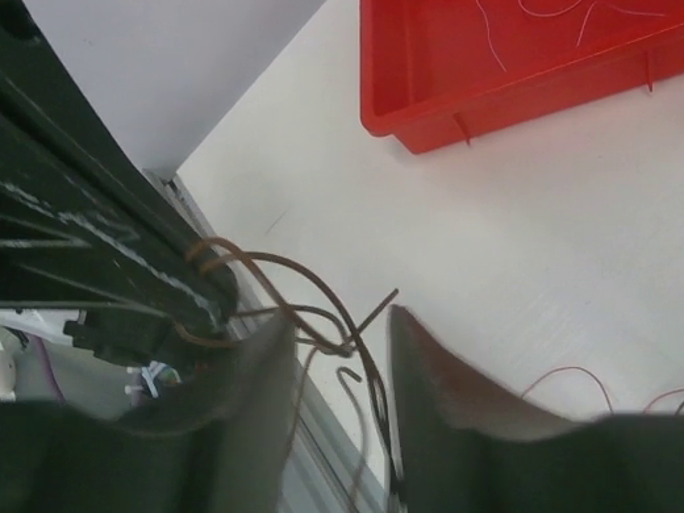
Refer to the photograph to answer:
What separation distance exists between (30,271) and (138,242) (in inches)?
1.59

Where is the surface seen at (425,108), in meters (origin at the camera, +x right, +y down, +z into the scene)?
(0.067, -0.118, 0.411)

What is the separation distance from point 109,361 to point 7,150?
1.272 feet

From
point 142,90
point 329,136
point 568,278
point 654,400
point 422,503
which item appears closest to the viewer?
point 422,503

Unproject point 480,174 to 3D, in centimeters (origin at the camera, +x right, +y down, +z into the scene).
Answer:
(12.2, -7.2, 45.2)

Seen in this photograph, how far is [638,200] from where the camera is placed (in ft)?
1.232

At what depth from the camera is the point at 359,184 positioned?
520mm

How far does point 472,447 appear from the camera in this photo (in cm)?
4.8

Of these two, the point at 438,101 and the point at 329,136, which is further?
the point at 329,136

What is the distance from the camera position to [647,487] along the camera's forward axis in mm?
31

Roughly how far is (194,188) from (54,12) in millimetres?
244

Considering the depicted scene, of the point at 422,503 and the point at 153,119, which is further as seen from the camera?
the point at 153,119

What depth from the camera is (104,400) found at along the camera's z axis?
1.995ft

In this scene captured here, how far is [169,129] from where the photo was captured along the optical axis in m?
0.725

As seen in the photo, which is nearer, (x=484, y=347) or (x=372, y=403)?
(x=484, y=347)

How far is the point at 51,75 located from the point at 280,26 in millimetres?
665

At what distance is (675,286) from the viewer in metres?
0.343

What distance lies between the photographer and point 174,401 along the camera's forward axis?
0.267 feet

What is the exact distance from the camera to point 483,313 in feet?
1.328

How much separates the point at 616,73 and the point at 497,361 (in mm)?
233

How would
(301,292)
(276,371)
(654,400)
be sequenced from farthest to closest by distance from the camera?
(301,292) → (654,400) → (276,371)

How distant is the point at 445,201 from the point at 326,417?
21.7 cm

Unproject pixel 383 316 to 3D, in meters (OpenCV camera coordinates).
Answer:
(0.036, 0.052, 0.450)
